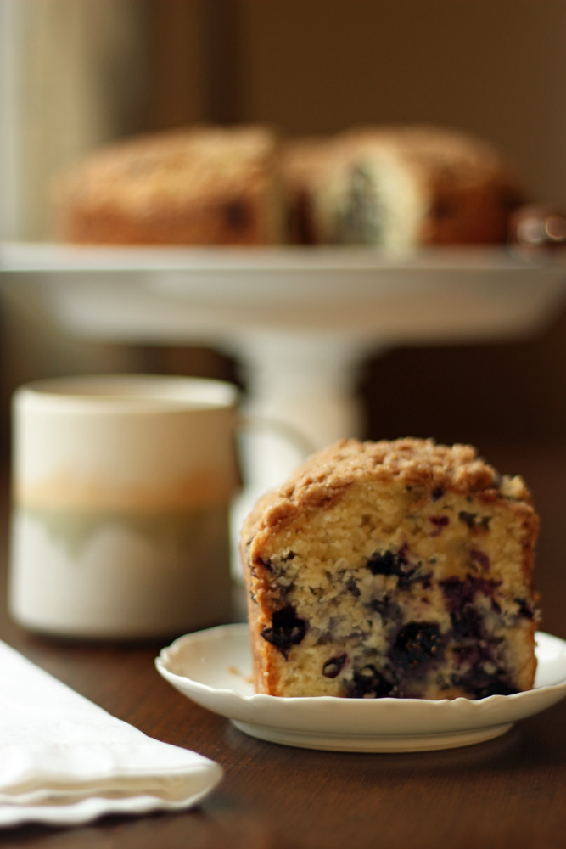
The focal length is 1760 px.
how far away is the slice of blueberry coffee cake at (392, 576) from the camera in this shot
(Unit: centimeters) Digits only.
52.1
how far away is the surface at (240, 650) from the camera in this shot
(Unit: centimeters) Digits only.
57.8
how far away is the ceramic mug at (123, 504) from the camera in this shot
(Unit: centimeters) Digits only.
63.7
